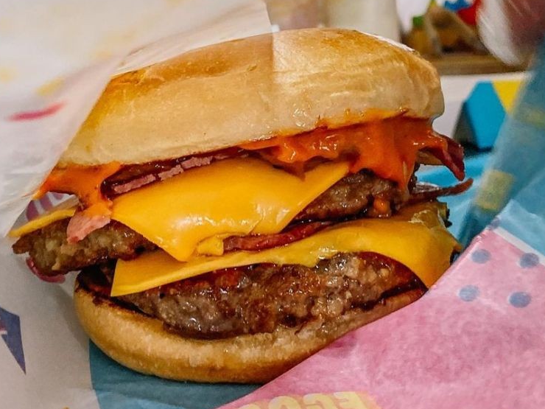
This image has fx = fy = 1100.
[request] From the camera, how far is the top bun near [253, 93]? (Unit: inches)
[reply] About 11.2 in
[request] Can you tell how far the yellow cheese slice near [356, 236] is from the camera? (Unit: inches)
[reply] About 11.8 in
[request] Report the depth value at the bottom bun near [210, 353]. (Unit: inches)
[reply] About 11.7 in
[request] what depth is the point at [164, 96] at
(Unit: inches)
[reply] About 11.3 in
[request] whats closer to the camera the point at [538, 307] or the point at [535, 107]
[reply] The point at [538, 307]
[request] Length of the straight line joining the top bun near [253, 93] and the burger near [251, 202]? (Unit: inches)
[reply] About 1.2 in
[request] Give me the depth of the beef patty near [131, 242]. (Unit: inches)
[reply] About 12.1 in
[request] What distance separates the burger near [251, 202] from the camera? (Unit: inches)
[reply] About 11.5 in
